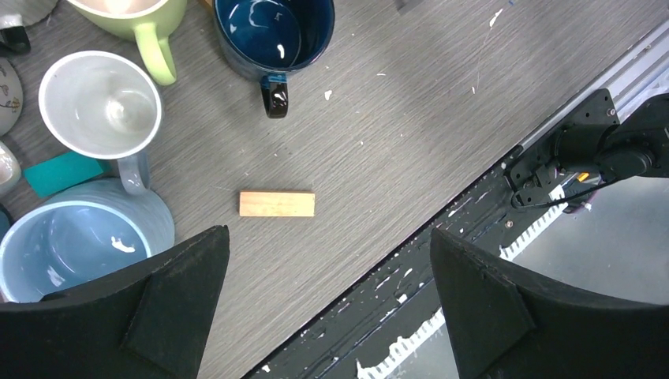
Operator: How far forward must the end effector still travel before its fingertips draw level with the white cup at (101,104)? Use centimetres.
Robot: 14.9 centimetres
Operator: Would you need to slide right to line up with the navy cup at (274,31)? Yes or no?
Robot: no
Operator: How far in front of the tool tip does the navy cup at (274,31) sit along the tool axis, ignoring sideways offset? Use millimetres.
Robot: 243 millimetres
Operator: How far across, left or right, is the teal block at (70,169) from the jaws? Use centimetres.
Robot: left: 20.9 centimetres
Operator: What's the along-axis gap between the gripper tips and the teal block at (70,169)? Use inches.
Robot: 4.2 inches
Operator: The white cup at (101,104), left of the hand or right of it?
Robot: left
